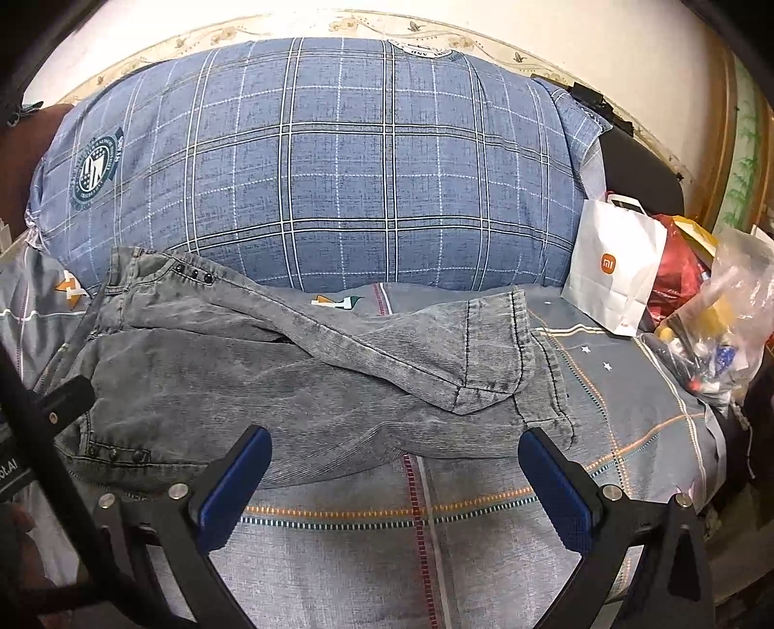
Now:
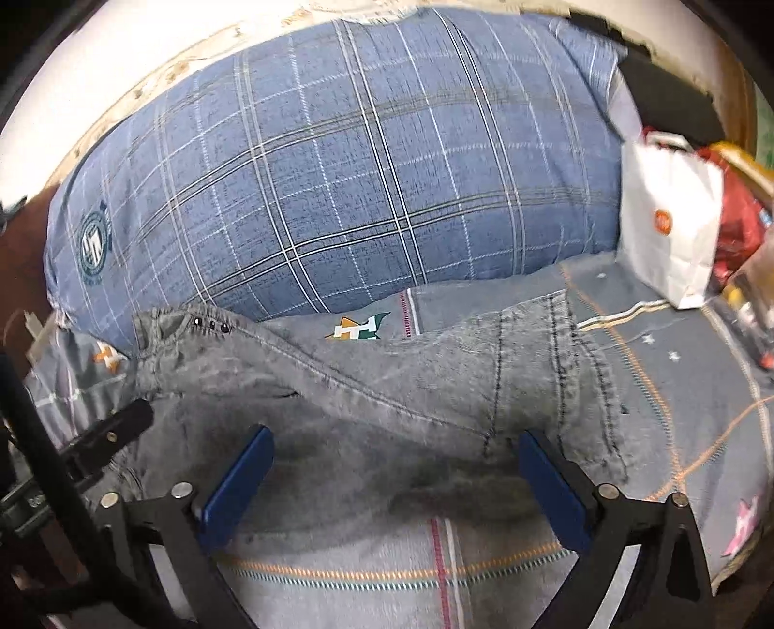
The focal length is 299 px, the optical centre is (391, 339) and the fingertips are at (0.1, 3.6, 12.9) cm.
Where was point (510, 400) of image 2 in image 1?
[479, 358]
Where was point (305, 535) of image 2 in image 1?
[279, 469]
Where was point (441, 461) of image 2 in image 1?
[417, 404]
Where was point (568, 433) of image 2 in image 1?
[522, 397]
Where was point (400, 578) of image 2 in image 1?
[376, 517]
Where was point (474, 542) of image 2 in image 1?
[447, 482]
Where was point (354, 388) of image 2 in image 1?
[344, 334]
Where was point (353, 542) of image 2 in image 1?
[327, 477]
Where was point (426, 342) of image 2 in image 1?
[402, 317]
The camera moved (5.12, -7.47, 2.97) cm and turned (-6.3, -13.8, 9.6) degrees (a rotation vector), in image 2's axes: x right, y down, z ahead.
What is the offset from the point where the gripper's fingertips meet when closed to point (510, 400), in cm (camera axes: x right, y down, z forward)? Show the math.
In image 1: (479, 358)
Lens distortion: small
With the camera's turn undone = (479, 358) rotated by (6.3, 13.8, -9.6) degrees = (564, 302)
Shift in y = 302 − 400 = -98 px
Pixels from centre = 302 − 339 = -37 px
Depth = (focal length × move down − pixels from centre × move ahead) ÷ shift = (299 × (-7.47) − (-37) × 2.97) ÷ (-98) = (-2233.53 − (-109.89)) ÷ (-98) = -2123.64 ÷ (-98) = 21.7 cm
Right of the camera ≈ 9.3 cm
Down from the camera ≈ 4.7 cm
Offset = (right, down, depth) − fingertips = (9.3, 4.7, 21.7) − (0.1, 3.6, 12.9) = (9.2, 1.1, 8.8) cm
Between the fingers? no
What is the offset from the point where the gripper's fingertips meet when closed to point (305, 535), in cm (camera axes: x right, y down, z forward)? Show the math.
In image 1: (279, 469)
Lens distortion: too large to triangulate
Depth ≈ 20.1 cm
Right of the camera ≈ -7.1 cm
Down from the camera ≈ 16.3 cm
Offset = (right, down, depth) − fingertips = (-7.1, 16.3, 20.1) − (0.1, 3.6, 12.9) = (-7.2, 12.7, 7.2) cm
Between the fingers? no
